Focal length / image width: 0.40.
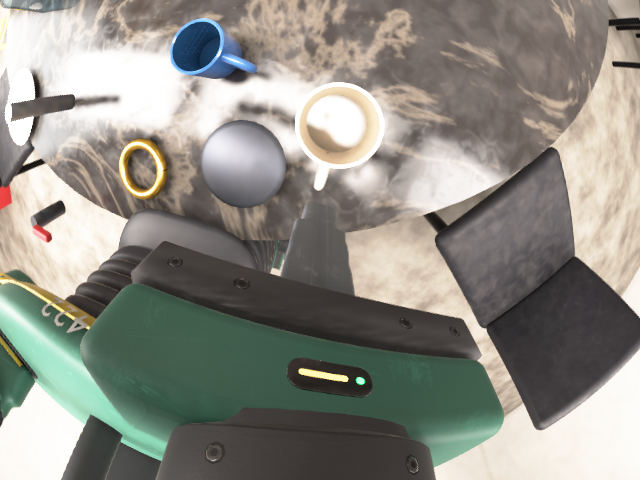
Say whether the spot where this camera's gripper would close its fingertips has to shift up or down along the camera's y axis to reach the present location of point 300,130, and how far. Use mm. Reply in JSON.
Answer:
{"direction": "up", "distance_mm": 98}

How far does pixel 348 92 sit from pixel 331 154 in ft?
0.269

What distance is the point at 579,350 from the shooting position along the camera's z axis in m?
0.439

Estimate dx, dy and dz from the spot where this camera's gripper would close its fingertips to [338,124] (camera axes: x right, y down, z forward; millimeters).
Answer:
(26, -134, 124)

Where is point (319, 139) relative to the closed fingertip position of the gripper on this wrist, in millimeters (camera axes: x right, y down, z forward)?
(2, -116, 134)

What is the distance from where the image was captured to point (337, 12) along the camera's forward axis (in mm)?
240

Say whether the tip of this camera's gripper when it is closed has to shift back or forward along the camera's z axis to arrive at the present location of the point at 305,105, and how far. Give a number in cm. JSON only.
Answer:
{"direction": "forward", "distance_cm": 5.0}

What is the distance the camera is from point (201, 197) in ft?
1.196

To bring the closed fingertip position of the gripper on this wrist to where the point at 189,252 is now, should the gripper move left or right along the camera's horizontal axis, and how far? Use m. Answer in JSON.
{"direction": "left", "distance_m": 0.037}

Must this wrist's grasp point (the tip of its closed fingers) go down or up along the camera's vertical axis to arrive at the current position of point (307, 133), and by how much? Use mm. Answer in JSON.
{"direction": "up", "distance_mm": 119}

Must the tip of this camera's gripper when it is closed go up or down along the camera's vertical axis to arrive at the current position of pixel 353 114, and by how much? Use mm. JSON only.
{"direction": "up", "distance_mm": 146}

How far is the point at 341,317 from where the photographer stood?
6.8cm

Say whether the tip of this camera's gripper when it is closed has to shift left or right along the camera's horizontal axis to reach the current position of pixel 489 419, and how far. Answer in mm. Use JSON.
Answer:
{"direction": "right", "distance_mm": 47}

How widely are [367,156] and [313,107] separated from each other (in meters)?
0.112

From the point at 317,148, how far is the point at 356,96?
0.081 m

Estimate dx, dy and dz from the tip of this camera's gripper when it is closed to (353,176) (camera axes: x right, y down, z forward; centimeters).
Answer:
(4.9, -7.3, 16.2)

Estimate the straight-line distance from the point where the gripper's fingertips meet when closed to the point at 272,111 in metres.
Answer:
0.206

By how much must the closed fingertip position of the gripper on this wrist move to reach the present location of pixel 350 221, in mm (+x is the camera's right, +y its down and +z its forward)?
(48, -12, 194)

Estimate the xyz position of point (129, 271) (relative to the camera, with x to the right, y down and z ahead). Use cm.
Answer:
(-29.6, 4.9, 32.0)

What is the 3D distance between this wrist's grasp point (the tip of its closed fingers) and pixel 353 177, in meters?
0.184
